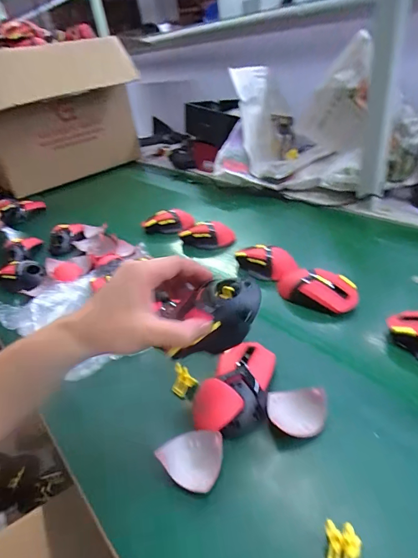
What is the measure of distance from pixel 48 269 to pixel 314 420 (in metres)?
0.58

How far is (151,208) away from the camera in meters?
1.11

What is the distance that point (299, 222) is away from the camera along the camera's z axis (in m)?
0.82

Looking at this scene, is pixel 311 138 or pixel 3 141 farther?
pixel 3 141

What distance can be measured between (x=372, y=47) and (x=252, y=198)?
0.38 m

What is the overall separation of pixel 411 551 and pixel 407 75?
735mm

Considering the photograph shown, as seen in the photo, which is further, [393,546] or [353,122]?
[353,122]

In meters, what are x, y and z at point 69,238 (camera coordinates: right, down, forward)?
(-0.322, -0.092, 0.798)

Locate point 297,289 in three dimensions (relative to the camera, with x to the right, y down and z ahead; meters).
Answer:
(0.135, 0.016, 0.528)

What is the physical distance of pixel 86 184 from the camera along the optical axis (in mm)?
1207

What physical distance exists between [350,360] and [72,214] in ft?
3.26

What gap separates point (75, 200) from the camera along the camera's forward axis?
3.834 feet

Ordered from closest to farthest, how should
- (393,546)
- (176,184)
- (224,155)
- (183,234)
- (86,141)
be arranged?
(393,546)
(183,234)
(224,155)
(176,184)
(86,141)

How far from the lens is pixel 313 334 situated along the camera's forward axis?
48.5cm

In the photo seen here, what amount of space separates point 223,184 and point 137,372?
26.53 inches

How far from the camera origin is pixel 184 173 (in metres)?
1.17

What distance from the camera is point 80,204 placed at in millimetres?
1168

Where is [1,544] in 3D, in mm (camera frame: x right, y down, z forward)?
(-261, 334, 436)

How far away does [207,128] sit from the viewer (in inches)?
42.06

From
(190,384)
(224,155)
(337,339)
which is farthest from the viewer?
(224,155)

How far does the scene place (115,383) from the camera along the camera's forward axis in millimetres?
467

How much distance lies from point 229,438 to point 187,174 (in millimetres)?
942

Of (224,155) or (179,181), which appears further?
(179,181)
